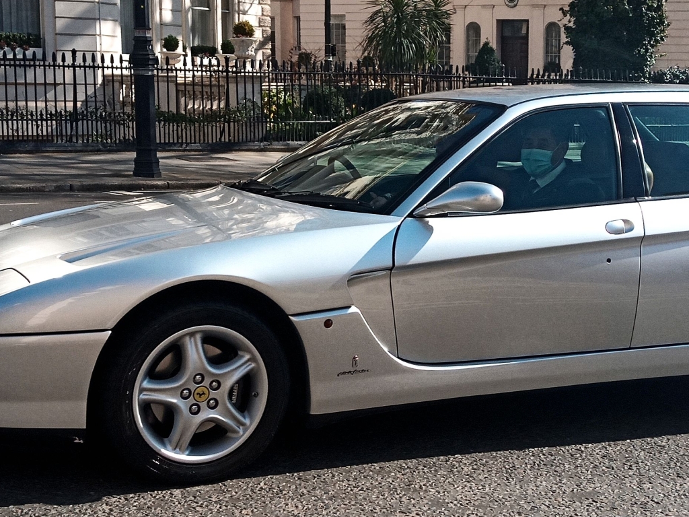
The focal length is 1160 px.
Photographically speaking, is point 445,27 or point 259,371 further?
point 445,27

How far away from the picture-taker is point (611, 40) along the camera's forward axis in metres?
24.2

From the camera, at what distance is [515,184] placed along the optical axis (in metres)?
4.92

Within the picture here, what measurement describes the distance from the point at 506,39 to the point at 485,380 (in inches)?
2041

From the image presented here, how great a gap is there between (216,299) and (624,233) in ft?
5.90

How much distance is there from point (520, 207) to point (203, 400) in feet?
5.15

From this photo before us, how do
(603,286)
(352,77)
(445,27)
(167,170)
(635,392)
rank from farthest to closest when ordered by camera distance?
(445,27) > (352,77) > (167,170) > (635,392) > (603,286)

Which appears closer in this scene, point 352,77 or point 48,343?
point 48,343

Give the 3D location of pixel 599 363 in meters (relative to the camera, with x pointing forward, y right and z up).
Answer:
(4.93, 1.07, -0.44)

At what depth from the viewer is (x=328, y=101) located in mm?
24651

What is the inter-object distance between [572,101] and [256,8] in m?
31.6

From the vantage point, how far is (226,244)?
4.32 meters

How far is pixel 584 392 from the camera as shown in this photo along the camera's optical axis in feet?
19.1

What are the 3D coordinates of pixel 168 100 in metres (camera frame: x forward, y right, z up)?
(25.79, -3.93, 3.52)

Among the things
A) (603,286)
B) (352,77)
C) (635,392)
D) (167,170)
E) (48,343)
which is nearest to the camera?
(48,343)

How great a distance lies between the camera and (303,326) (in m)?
4.34

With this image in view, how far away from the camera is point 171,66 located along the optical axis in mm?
23192

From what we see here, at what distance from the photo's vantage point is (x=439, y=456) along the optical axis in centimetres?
474

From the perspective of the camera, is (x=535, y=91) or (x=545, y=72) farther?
(x=545, y=72)

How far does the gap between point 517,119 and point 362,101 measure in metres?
20.0

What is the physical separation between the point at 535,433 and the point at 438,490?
0.87m

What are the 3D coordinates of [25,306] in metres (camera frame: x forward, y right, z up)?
(4.04, -1.12, -0.17)

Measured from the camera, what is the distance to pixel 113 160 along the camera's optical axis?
1988 cm
